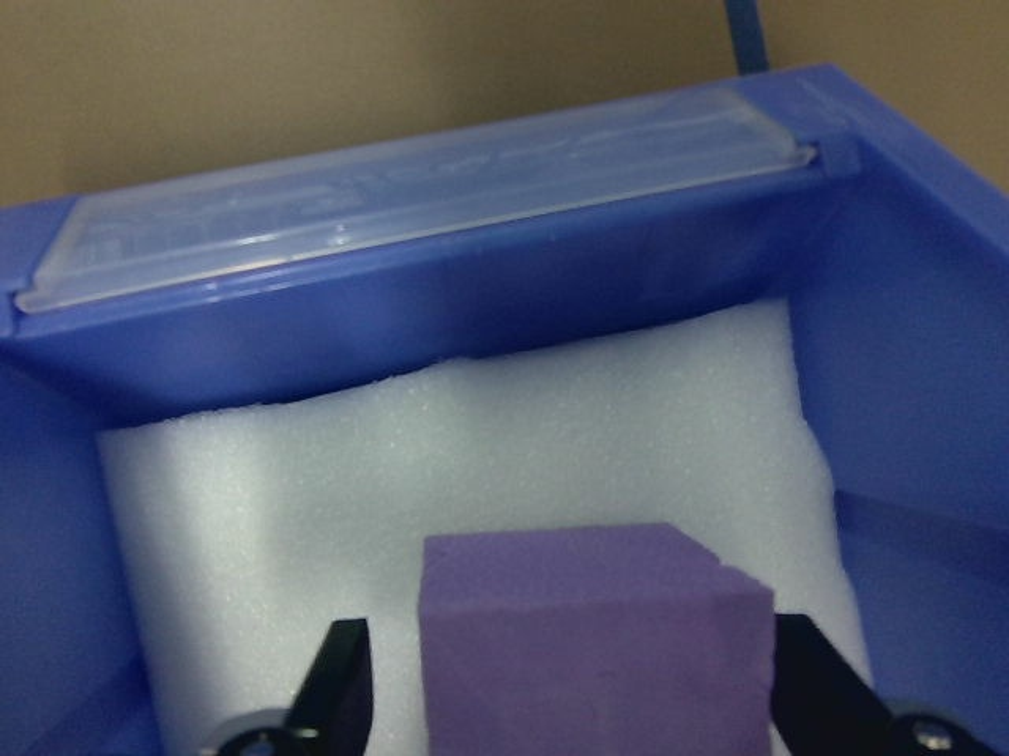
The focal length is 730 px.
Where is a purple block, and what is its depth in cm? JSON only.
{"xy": [591, 640], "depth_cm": 11.7}
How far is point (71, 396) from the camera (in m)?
0.155
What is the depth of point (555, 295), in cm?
16.4
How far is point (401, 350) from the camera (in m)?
0.170
